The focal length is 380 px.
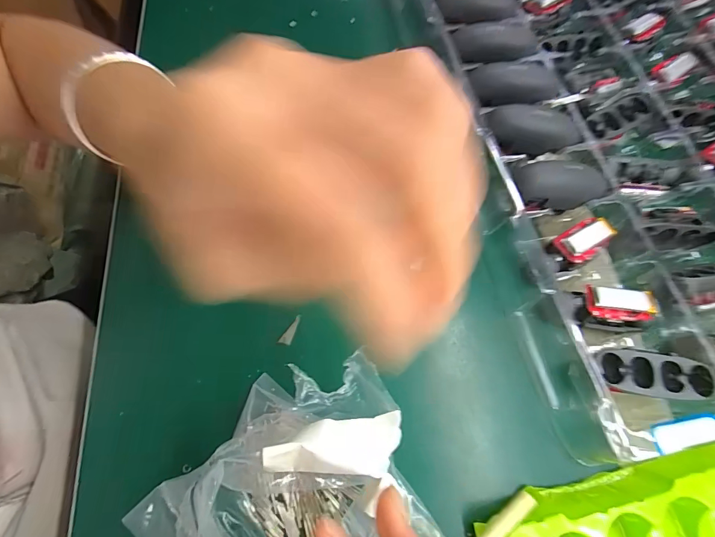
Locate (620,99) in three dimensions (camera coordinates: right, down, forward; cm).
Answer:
(19.8, -12.7, 28.5)

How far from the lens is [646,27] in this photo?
0.32 meters

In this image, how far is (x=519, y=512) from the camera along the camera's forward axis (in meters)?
0.14

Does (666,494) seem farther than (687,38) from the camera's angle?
No

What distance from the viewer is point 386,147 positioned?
0.288ft

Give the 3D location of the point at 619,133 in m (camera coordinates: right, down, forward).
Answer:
(0.189, -0.097, 0.273)

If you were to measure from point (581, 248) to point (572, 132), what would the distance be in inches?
3.43

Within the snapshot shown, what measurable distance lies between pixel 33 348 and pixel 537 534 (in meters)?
0.39

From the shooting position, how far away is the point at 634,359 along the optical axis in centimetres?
21.0

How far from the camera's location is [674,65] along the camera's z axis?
0.30 meters

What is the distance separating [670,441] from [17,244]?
0.83 metres

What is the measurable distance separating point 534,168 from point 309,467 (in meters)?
0.21

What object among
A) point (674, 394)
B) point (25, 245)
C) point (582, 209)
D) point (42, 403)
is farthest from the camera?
point (25, 245)

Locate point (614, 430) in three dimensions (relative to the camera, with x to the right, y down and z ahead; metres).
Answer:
(0.127, 0.080, 0.187)

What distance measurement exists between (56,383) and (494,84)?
41.2 cm

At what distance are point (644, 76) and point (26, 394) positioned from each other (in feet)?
1.75

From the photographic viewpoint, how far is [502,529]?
0.14 m

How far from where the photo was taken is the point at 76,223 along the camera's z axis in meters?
0.90

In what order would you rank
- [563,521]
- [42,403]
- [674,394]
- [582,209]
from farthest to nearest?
[42,403] → [582,209] → [674,394] → [563,521]

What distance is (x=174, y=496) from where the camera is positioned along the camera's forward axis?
7.58 inches

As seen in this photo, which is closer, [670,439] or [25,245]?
[670,439]

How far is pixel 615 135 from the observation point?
273 mm

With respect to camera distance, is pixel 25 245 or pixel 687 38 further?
pixel 25 245
